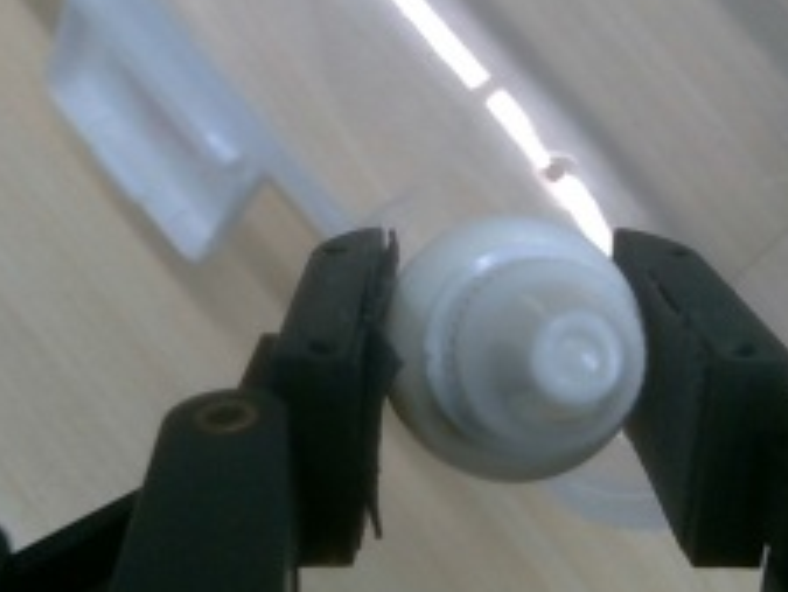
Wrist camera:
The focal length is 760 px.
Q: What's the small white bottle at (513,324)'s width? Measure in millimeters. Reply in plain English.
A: The estimated width of the small white bottle at (513,324) is 27 millimeters.
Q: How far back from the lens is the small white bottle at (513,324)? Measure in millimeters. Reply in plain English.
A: Seen from the camera, the small white bottle at (513,324) lies at a depth of 80 millimeters.
